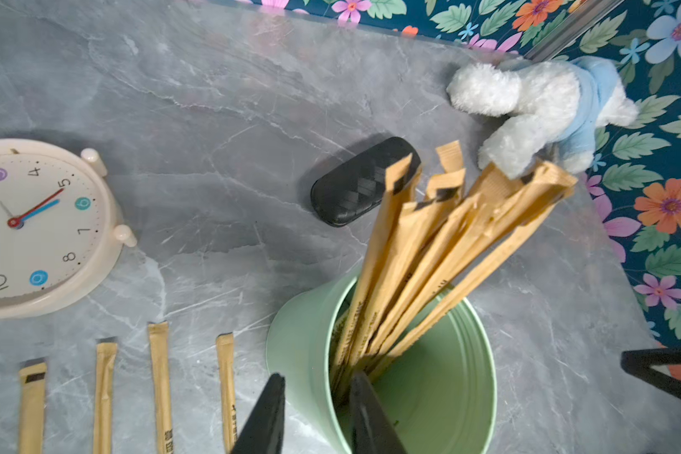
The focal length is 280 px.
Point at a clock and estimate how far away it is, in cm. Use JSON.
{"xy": [32, 233], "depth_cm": 20.8}
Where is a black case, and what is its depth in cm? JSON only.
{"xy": [347, 191], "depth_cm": 30.5}
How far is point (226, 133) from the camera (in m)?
0.315
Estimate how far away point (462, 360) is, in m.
0.175
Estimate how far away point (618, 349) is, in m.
0.431
